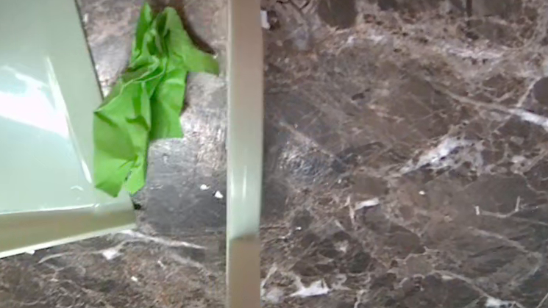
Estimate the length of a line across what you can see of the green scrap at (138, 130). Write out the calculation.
Real size ~ 7.8 cm
Edges: (110, 194), (185, 29)
Size in pixels = sqrt((185 - 110)**2 + (194 - 29)**2) = 181 px
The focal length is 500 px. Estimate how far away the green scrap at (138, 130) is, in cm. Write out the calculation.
Depth = focal length * real size / size in pixels = 500 * 7.8 / 181 = 21.5 cm
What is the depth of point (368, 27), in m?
0.195
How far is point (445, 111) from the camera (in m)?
0.210
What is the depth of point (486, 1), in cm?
19.0
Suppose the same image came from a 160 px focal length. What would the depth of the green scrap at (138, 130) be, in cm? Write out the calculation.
Depth = focal length * real size / size in pixels = 160 * 7.8 / 181 = 6.9 cm
